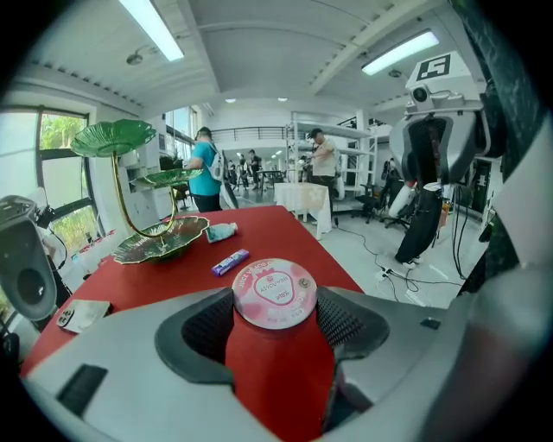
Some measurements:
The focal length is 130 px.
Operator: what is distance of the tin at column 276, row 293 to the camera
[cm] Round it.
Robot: 9 centimetres from the camera.
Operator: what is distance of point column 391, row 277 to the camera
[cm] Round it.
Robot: 102 centimetres from the camera.
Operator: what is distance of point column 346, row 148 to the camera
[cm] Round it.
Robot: 224 centimetres from the camera.
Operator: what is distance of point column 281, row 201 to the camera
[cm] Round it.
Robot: 162 centimetres from the camera.
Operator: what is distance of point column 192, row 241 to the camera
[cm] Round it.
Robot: 24 centimetres from the camera.
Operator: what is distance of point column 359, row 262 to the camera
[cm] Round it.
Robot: 133 centimetres from the camera.
